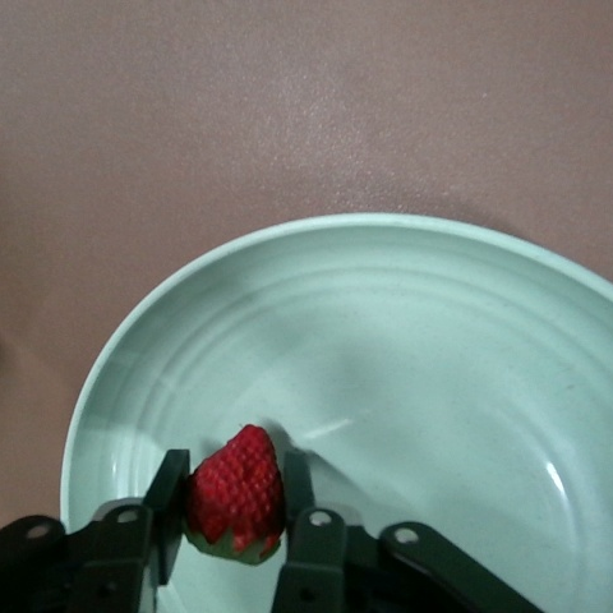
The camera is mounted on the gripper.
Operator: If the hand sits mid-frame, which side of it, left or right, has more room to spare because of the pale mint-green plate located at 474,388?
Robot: left
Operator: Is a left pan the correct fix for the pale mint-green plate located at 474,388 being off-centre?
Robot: no
